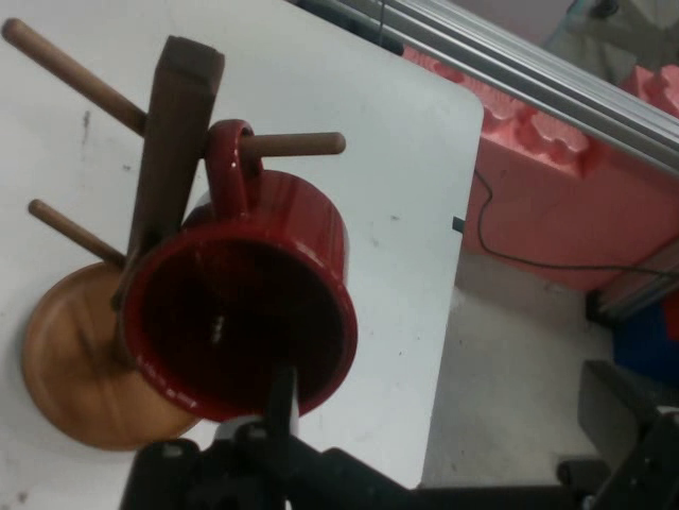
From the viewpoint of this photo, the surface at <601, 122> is one hundred four centimetres away.
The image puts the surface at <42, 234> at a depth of fifty-two centimetres.
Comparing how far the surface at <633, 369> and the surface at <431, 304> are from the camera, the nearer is the surface at <431, 304>.
